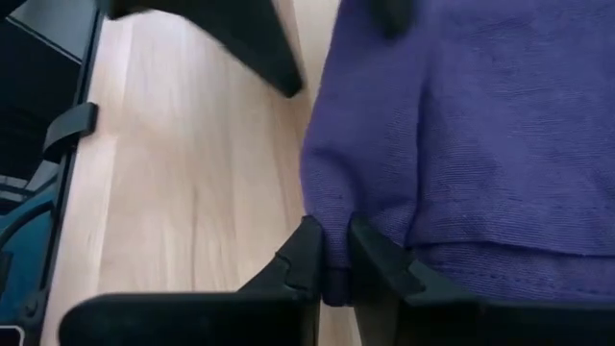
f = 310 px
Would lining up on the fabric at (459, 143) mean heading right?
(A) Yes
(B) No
(A) Yes
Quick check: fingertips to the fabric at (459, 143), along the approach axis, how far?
1.4 centimeters.
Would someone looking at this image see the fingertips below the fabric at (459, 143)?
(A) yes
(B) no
(A) yes
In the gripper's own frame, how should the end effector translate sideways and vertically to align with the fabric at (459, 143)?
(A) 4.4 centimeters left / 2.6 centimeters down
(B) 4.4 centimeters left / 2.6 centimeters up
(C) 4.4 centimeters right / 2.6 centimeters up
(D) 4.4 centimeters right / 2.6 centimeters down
(C) 4.4 centimeters right / 2.6 centimeters up
